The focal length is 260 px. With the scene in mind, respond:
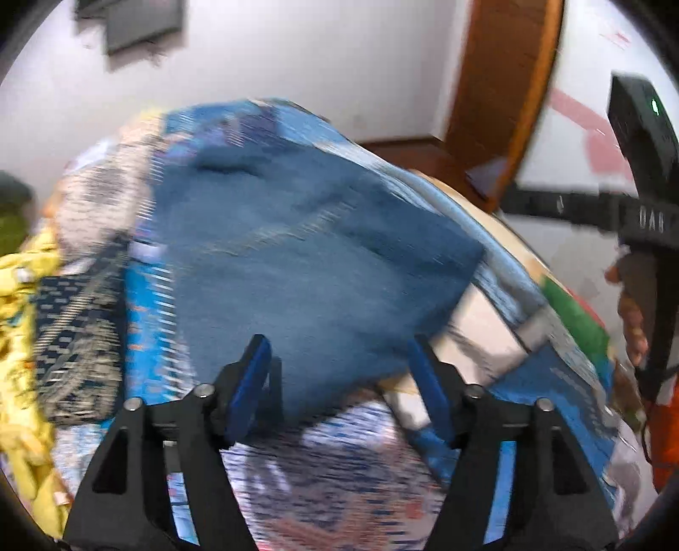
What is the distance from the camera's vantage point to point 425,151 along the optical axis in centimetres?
187.5

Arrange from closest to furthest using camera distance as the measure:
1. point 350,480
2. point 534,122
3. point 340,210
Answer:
1. point 350,480
2. point 340,210
3. point 534,122

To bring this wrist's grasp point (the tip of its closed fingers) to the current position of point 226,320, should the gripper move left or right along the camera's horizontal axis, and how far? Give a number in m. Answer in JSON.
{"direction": "left", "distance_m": 0.072}

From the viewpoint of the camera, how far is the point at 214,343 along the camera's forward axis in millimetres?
142

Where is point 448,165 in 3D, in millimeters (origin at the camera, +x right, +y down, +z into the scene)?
(817, -813, 1741)

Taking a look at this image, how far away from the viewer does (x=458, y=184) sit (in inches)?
61.28

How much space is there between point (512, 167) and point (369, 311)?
1.225m

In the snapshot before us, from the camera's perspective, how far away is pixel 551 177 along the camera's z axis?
805 mm

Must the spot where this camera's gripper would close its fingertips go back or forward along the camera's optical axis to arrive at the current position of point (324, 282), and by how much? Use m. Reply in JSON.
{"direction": "forward", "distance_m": 0.045}

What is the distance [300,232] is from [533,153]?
1.220 m

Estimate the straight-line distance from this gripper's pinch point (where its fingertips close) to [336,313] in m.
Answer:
0.032

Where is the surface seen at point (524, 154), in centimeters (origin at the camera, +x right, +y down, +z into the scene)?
(85.0, -54.7, 89.3)

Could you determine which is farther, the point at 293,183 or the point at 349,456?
the point at 293,183

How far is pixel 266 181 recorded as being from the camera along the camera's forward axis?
23.1cm

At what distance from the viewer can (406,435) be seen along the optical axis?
0.531 feet

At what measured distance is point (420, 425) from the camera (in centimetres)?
16.9

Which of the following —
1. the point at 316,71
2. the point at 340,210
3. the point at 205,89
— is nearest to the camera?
the point at 340,210

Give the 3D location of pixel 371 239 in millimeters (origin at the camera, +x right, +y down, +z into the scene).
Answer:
(24, -26, 198)

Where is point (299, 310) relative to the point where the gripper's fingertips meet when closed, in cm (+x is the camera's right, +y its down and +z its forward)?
(-2.5, -1.2, 3.0)

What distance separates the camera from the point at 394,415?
17.6cm

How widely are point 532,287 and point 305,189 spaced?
0.299m

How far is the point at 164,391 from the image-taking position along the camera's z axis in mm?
169

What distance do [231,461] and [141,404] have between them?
0.132 meters

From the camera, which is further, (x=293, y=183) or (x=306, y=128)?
(x=306, y=128)

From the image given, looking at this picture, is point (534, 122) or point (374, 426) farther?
point (534, 122)

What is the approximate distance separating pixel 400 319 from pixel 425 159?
6.342ft

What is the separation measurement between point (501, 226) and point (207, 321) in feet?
1.405
